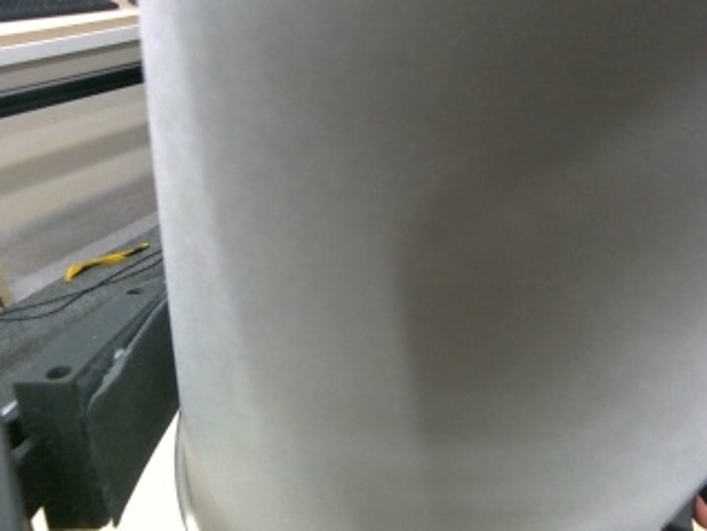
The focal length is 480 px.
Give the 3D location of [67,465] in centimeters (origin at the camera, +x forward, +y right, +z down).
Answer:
(6.7, -4.1, 2.8)

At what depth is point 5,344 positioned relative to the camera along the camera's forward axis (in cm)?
129.7

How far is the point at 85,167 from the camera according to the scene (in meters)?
1.463

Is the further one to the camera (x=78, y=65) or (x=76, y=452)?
(x=78, y=65)

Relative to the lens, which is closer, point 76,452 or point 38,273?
point 76,452

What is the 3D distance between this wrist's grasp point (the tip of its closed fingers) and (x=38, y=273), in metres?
1.735

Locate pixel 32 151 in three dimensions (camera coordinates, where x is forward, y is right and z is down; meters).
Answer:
(1.298, -0.884, -0.313)

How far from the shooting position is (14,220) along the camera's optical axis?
1338 millimetres

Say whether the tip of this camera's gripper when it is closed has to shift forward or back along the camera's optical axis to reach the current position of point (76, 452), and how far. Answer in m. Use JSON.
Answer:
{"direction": "back", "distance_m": 0.047}

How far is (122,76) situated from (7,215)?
61.3 cm

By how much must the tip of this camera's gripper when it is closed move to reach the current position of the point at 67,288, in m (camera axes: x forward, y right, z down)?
(1.374, -0.907, 0.065)

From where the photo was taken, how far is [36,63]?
3.932 feet

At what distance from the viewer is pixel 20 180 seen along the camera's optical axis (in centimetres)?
130.7

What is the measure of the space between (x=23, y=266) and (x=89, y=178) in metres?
0.364

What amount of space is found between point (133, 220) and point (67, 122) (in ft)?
1.736

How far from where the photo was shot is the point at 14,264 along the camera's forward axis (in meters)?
1.495

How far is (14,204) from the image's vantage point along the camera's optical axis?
4.330ft

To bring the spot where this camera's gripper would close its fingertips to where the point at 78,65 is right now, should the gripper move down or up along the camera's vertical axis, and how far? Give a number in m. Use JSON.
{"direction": "up", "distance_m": 0.555}

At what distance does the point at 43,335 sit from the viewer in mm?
1339

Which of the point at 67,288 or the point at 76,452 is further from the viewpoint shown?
the point at 67,288

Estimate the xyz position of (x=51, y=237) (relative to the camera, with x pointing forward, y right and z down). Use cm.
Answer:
(160.9, -102.6, -9.4)

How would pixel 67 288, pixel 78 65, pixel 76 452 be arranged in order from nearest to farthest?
1. pixel 76 452
2. pixel 78 65
3. pixel 67 288

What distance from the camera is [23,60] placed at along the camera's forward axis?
1.165 metres

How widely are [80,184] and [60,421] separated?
1.649 metres

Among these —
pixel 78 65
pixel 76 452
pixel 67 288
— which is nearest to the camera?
pixel 76 452
